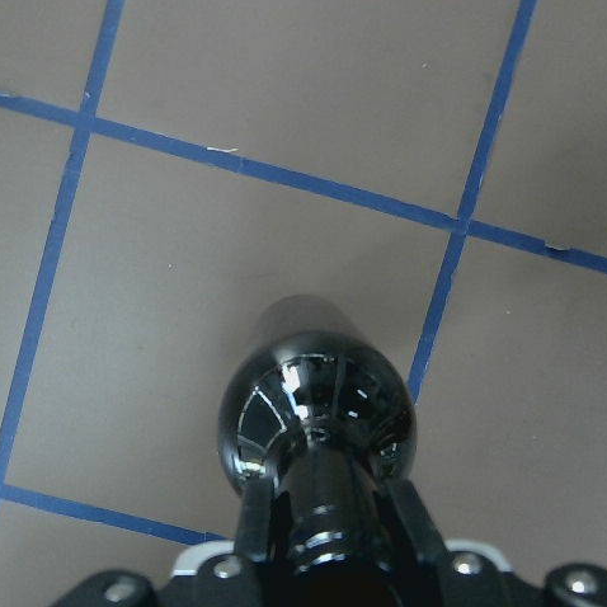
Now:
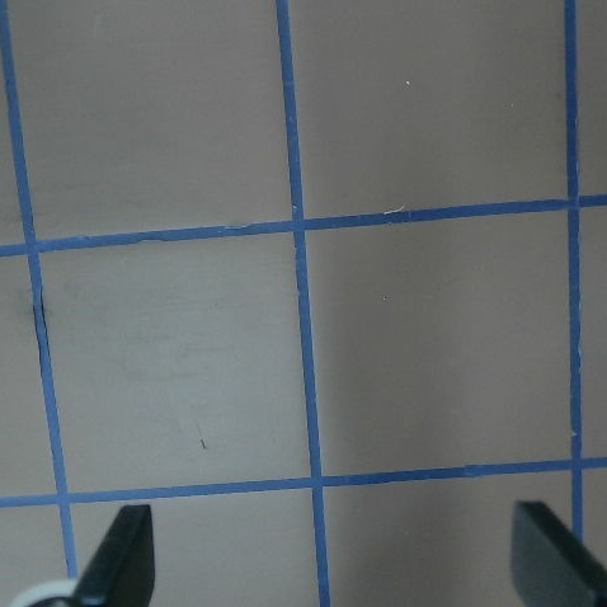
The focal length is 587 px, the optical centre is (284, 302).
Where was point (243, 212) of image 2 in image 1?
[13, 76]
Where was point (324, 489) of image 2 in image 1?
[2, 503]
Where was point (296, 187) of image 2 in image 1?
[99, 68]
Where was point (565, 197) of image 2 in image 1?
[453, 214]
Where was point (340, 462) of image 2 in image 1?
[37, 473]
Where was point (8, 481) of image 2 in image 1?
out of view
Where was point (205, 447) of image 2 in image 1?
out of view
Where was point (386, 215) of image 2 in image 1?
[210, 151]
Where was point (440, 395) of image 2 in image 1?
[203, 424]
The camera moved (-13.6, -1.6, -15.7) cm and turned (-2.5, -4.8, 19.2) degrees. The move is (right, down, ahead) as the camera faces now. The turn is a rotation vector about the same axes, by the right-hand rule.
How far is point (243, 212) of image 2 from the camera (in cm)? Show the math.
Match in image 1: (13, 76)
Lens distortion: small
Corrected for the turn = (13, 76) rotated by (2.5, 4.8, -19.2) degrees = (5, 148)
Shift in x = 5 - 243 = -238 px
Pixels from centre = 5 - 284 = -279 px
Depth = (focal length × move right - pixels from centre × move ahead) / shift = (587 × (-13.6) - (-279) × (-15.7)) / (-238) = (-7983.2 - 4380.3) / (-238) = -12363.5 / (-238) = 51.9 cm
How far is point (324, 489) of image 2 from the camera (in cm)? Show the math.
Match in image 1: (2, 503)
Lens distortion: small
Corrected for the turn = (2, 503) rotated by (2.5, 4.8, -19.2) degrees = (136, 539)
Shift in x = 136 - 324 = -188 px
Pixels from centre = 136 - 284 = -148 px
Depth = (focal length × move right - pixels from centre × move ahead) / shift = (587 × (-13.6) - (-148) × (-15.7)) / (-188) = (-7983.2 - 2323.6) / (-188) = -10306.8 / (-188) = 54.8 cm
